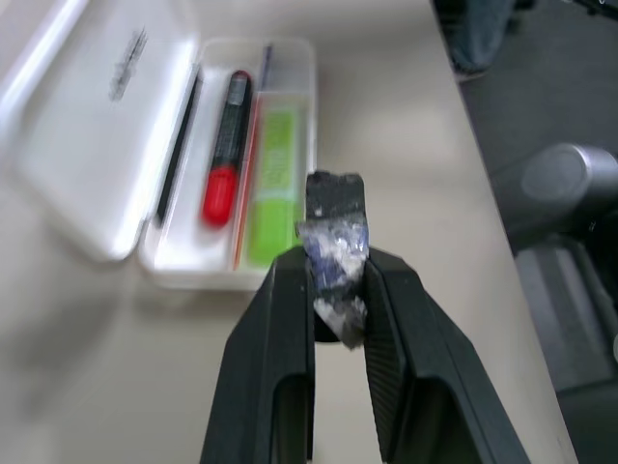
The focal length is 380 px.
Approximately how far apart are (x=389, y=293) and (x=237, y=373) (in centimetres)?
3.1

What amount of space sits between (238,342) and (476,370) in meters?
0.04

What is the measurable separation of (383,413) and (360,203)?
0.05 metres

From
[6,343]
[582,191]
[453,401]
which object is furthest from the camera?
[582,191]

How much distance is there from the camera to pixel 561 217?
388 millimetres

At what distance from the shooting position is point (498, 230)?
8.11 inches

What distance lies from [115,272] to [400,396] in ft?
0.54

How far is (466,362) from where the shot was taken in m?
0.06

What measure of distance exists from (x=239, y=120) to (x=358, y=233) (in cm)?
14.8

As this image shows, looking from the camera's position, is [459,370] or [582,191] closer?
[459,370]

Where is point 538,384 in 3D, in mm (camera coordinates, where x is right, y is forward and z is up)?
(105, 171, -69)

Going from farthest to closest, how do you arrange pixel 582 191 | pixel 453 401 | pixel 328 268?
1. pixel 582 191
2. pixel 328 268
3. pixel 453 401

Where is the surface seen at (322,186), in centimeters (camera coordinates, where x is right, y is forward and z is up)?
(0.4, 10.4, 1.3)

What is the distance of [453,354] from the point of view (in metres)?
0.06

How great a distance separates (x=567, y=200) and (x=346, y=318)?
1.293 ft

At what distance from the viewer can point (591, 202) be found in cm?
37.3

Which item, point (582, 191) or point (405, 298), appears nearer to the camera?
point (405, 298)

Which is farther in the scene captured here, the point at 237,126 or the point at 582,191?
the point at 582,191

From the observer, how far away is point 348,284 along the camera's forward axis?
8.5 cm

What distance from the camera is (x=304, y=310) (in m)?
0.07

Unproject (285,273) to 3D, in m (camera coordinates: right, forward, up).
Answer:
(-0.005, 0.077, -0.008)

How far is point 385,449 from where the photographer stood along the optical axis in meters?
0.07

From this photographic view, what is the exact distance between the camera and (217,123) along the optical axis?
22.8 centimetres
